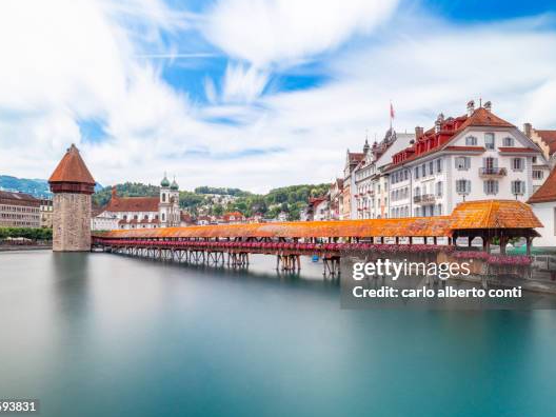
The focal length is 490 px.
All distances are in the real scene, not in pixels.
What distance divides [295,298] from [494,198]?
56.1 ft

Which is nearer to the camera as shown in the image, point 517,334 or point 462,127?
point 517,334

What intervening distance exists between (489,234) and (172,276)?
979 inches

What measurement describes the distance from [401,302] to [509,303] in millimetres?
4619

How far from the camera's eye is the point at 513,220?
2222 cm

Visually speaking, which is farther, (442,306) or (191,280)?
(191,280)

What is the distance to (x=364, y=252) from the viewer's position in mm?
29905

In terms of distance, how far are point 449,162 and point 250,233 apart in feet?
58.3

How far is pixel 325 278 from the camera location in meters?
34.6

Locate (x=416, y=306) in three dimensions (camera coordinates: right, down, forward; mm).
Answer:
(6204, 4414, 21779)

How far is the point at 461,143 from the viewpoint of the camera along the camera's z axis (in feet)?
110

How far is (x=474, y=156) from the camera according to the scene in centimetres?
3353

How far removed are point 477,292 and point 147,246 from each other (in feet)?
166

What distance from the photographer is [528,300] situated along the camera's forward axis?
21081mm

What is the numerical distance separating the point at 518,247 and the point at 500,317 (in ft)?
35.8

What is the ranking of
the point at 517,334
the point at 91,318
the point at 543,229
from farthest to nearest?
the point at 543,229 → the point at 91,318 → the point at 517,334

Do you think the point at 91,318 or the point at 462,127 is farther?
the point at 462,127

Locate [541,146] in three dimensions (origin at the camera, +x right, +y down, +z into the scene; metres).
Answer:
(25.00, -5.84, 45.89)

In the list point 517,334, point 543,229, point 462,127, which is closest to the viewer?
point 517,334

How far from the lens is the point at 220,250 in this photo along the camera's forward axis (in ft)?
154

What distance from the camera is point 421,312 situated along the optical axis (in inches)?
806

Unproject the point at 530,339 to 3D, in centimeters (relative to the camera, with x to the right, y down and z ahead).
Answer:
(820, 426, 1578)

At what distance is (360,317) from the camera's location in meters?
19.8
